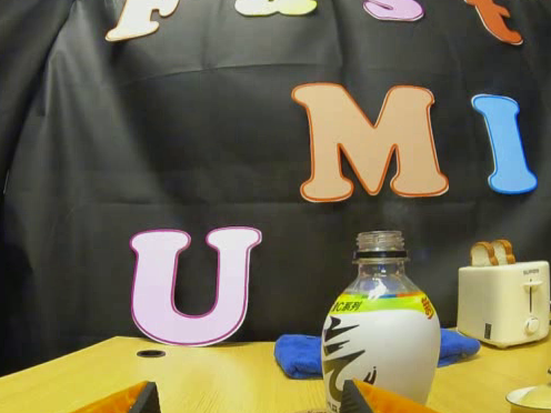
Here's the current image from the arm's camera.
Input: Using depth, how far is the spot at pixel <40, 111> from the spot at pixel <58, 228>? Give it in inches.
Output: 13.7 in.
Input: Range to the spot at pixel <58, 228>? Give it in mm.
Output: 722 mm.
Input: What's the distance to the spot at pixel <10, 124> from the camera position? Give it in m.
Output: 0.692 m.
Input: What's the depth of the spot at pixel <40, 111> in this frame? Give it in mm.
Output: 731 mm.
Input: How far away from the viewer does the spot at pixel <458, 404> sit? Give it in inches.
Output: 11.2 in.
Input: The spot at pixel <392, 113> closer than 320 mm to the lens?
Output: Nope.
